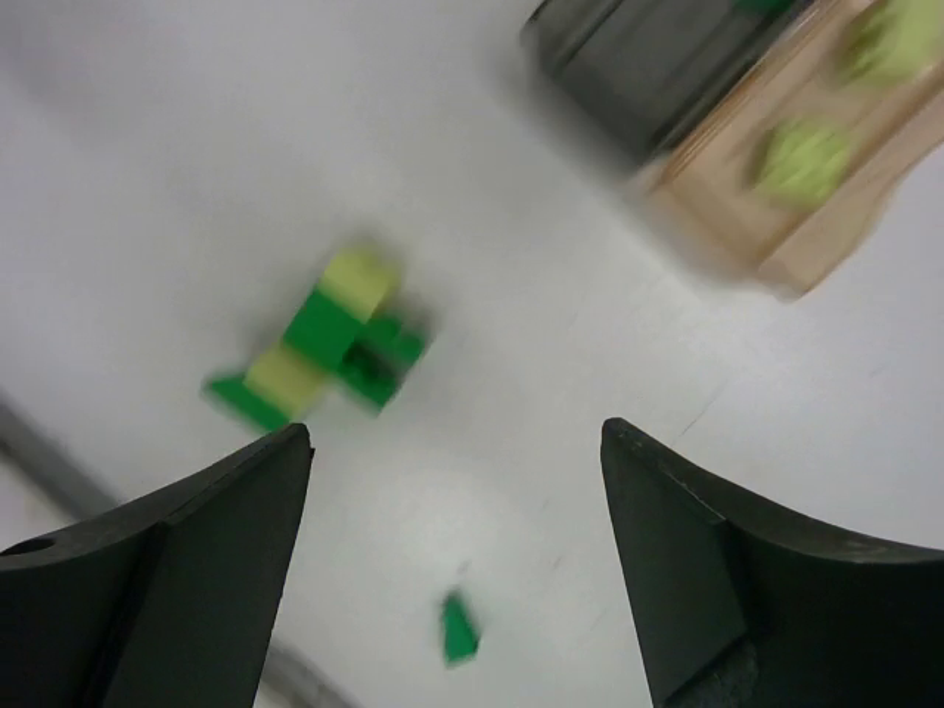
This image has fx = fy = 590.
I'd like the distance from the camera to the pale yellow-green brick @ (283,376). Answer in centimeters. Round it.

29 centimeters

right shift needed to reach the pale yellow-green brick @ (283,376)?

no

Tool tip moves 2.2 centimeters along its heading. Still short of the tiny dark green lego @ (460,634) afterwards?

no

